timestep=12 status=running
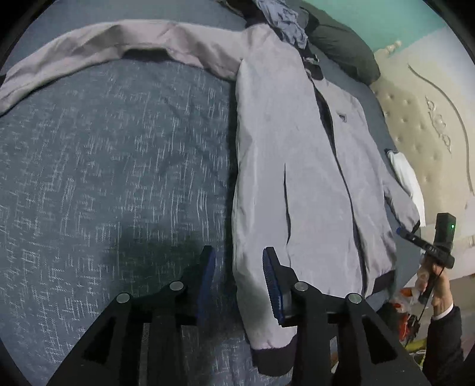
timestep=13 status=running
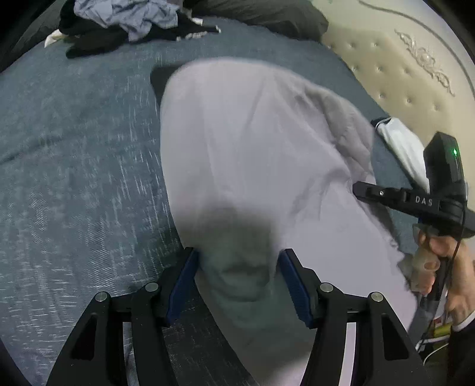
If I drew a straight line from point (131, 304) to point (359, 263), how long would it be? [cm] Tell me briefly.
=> About 21.2 cm.
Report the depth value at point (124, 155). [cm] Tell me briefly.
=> Estimated at 13.7 cm.
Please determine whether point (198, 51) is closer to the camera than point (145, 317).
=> no
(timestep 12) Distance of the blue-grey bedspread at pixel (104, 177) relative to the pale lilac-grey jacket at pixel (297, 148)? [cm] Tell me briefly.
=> Looks like 25.2 cm.
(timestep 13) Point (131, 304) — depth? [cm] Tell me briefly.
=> 6.2 cm from the camera.
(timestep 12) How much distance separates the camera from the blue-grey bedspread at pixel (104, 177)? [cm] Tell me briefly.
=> 13.2 cm, roughly.
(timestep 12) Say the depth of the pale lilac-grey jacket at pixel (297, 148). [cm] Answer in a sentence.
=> The depth is 25.8 cm.
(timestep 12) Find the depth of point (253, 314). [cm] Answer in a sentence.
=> It's 14.6 cm away.
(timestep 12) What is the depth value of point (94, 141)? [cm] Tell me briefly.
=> 13.1 cm, roughly.
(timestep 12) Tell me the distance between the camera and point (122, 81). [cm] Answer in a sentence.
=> The depth is 15.5 cm.
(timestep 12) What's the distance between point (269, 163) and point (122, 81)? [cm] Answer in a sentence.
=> The distance is about 21.5 cm.
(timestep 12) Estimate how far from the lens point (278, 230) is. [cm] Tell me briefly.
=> Close to 20.1 cm.
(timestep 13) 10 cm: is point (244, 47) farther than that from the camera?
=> yes
